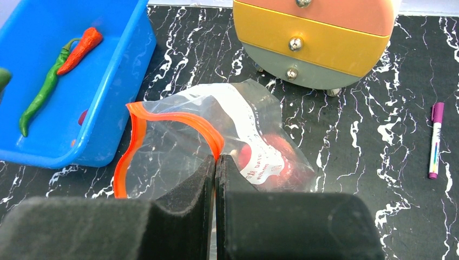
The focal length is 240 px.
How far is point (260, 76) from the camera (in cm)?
49.7
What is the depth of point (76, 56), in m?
0.567
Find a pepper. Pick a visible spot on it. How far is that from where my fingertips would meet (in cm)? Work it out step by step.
Where the fingertips would meet: at (216, 159), depth ~ 14.9 cm
Pepper: at (50, 83), depth ~ 54.6 cm
Ahead = object depth - fingertip depth = 54.6 - 14.9 = 39.7 cm
Right of the fingertips ~ -41.5 cm
Down from the fingertips ~ -13.2 cm
Distance = sqrt(ahead**2 + right**2 + down**2) = sqrt(39.7**2 + (-41.5)**2 + (-13.2)**2) = 58.9 cm
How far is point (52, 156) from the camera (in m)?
0.481
